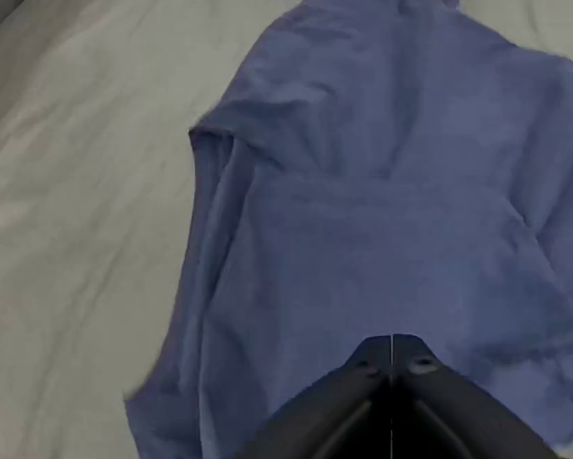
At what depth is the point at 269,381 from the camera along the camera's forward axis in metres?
0.190

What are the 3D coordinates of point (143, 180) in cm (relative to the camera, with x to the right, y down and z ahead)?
(-10.4, -3.2, 27.4)

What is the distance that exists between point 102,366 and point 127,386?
0.020 m

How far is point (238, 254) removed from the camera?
0.229 meters

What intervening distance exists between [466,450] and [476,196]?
191mm

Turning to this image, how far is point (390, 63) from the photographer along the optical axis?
0.287m

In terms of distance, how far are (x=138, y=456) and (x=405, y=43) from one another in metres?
0.350

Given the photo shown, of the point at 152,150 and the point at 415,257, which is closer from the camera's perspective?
the point at 415,257

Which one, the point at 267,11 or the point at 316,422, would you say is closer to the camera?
the point at 316,422

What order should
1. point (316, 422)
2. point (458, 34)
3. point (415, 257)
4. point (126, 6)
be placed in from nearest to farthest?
point (316, 422) < point (415, 257) < point (458, 34) < point (126, 6)

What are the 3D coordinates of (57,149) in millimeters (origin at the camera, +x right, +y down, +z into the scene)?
(-200, -60, 302)

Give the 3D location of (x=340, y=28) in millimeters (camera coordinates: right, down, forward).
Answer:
(40, -174, 308)

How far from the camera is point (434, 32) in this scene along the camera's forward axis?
0.295 meters

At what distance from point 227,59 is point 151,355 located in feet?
0.820

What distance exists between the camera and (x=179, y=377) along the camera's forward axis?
0.664 feet

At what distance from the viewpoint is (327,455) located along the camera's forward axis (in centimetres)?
7.0

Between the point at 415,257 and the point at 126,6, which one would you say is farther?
the point at 126,6

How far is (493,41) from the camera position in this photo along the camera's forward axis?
0.285m

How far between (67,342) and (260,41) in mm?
271

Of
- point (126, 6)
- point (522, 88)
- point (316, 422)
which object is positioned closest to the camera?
point (316, 422)

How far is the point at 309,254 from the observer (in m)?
0.221

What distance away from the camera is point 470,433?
64mm

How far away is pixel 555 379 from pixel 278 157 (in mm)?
215
